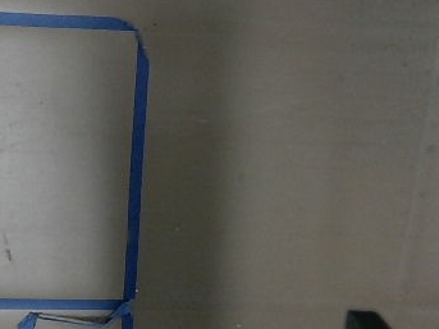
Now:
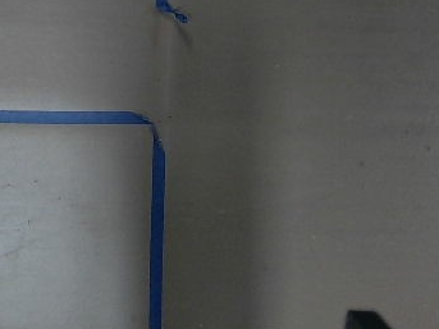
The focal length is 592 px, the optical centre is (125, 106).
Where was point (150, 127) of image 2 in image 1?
[135, 34]
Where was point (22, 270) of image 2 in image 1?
[2, 173]
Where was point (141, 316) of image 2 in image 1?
[118, 220]
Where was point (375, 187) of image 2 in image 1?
[351, 101]
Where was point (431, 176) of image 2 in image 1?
[406, 91]
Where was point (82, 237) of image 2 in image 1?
[63, 142]
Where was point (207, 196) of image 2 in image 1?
[189, 105]
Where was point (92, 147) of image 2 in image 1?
[76, 52]
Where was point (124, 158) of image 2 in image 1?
[108, 64]
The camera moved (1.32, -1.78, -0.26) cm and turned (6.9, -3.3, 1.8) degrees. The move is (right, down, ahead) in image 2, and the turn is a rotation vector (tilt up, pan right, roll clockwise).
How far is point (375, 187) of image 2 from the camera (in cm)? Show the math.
In image 1: (351, 101)
Lens distortion: small
With the camera's turn undone = (351, 101) rotated by (-6.9, 3.3, -1.8) degrees = (393, 165)
Disparity in y = 165 - 187 = -22 px
Pixels from centre = 165 - 106 = 59 px
Depth = (focal length * move down - pixels from centre * move ahead) / disparity = (592 * (-1.78) - 59 * (-0.26)) / (-22) = (-1053.76 - (-15.34)) / (-22) = -1038.42 / (-22) = 47.2 cm
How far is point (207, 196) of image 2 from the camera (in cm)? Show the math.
In image 1: (189, 105)
Lens distortion: small
With the camera's turn undone = (189, 105) rotated by (-6.9, 3.3, -1.8) degrees = (225, 174)
Disparity in y = 174 - 196 = -22 px
Pixels from centre = 174 - 106 = 68 px
Depth = (focal length * move down - pixels from centre * move ahead) / disparity = (592 * (-1.78) - 68 * (-0.26)) / (-22) = (-1053.76 - (-17.68)) / (-22) = -1036.08 / (-22) = 47.1 cm
